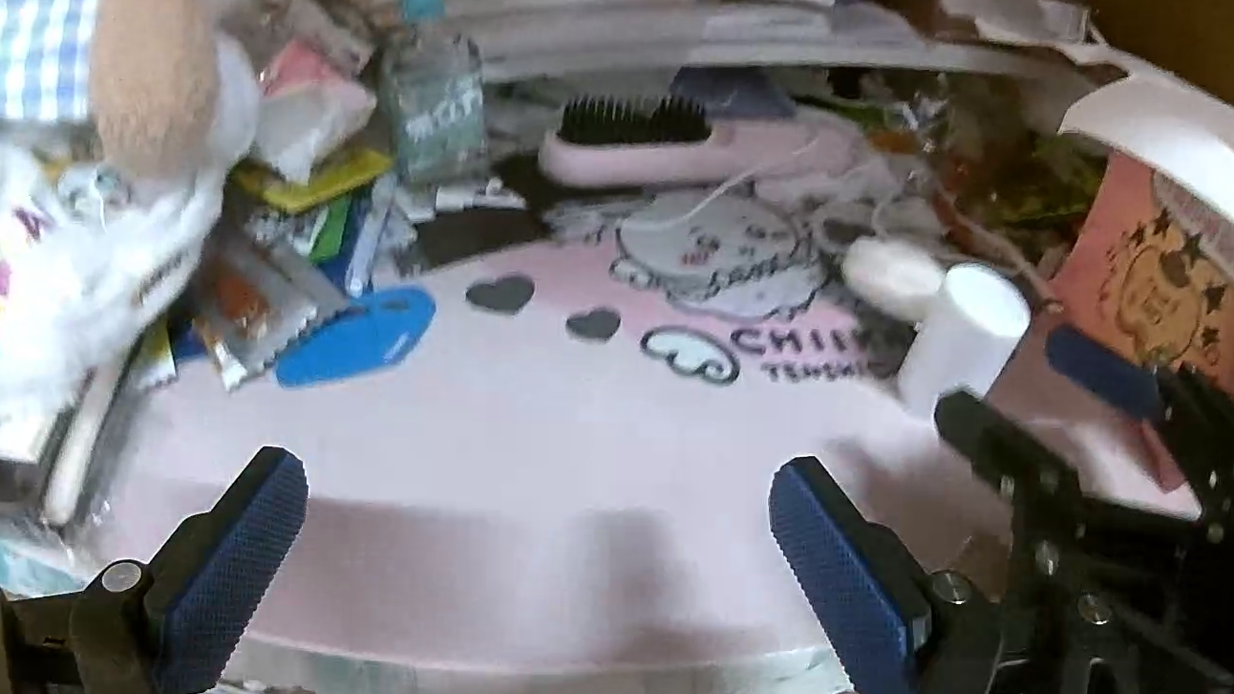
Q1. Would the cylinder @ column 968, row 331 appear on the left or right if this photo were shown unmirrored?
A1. right

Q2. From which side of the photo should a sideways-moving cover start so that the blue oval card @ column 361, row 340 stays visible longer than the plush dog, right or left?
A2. left

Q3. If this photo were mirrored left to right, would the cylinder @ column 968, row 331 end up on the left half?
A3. yes

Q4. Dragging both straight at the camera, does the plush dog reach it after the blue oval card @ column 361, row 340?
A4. no

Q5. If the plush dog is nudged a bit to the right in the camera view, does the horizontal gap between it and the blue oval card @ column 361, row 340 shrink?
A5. yes

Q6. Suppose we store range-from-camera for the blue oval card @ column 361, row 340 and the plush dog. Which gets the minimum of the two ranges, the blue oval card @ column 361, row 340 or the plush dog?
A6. the plush dog

